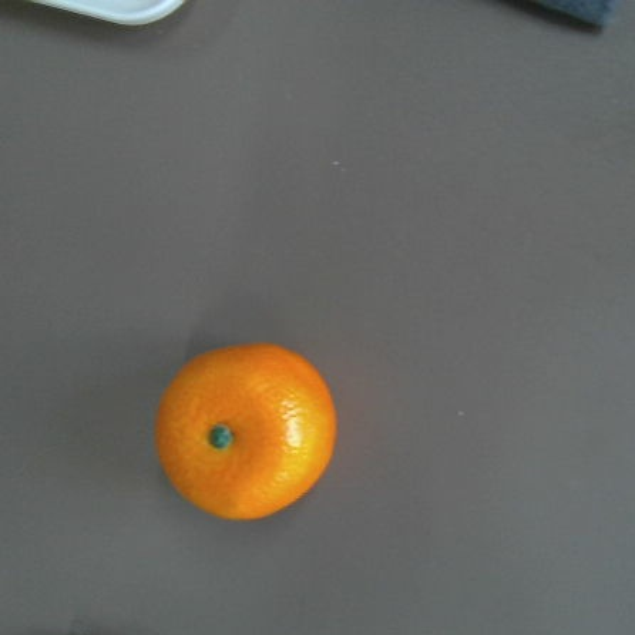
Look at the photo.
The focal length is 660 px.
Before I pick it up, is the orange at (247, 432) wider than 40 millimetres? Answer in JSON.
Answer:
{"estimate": true}
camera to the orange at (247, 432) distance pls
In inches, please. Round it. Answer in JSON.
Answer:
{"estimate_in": 10}
